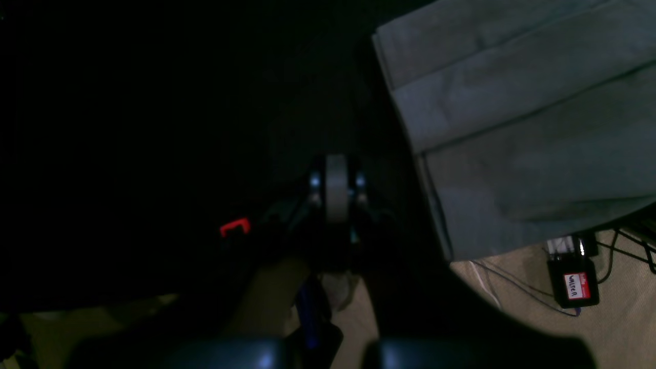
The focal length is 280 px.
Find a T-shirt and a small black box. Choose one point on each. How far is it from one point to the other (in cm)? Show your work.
T-shirt: pixel (517, 118), depth ~ 17.6 cm
Small black box: pixel (572, 279), depth ~ 74.7 cm
Difference in the image plane ~ 60.8 cm
Depth difference = 74.7 - 17.6 = 57.1 cm
Total distance = sqrt(difference in the image plane**2 + depth difference**2) = sqrt(60.8**2 + 57.1**2) = 83.4 cm
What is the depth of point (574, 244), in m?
0.76
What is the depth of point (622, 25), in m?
0.15
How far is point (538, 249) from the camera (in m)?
0.82
